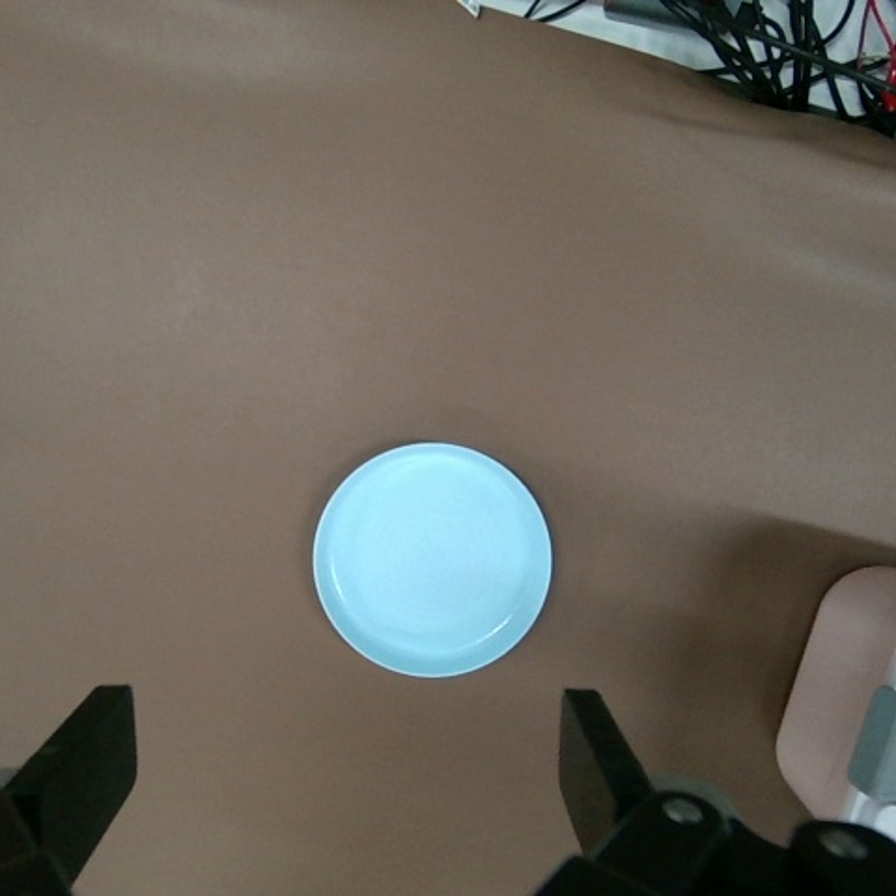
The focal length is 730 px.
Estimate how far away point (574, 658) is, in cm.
58.7
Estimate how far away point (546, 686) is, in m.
0.590
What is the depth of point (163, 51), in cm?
56.4
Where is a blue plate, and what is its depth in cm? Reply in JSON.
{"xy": [434, 546], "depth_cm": 57.7}
